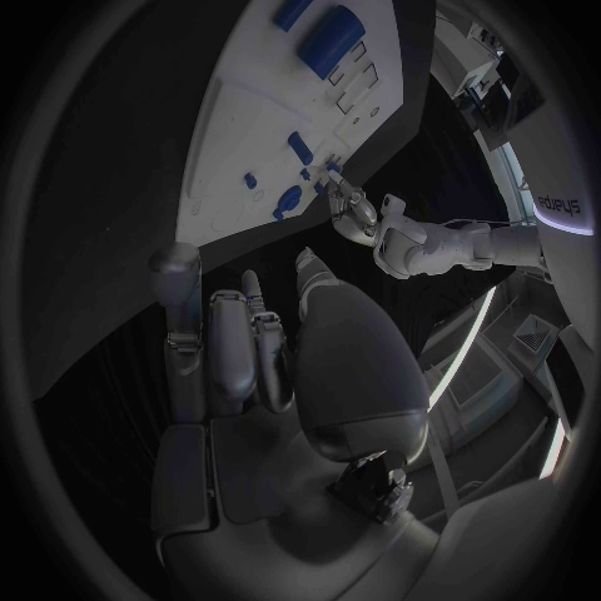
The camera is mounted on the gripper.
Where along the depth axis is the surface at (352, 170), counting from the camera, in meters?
0.462
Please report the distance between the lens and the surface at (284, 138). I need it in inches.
6.8
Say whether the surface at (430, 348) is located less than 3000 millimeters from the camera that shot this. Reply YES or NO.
YES
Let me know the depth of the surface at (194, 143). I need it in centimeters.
11.5
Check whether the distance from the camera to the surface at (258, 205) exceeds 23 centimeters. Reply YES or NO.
YES
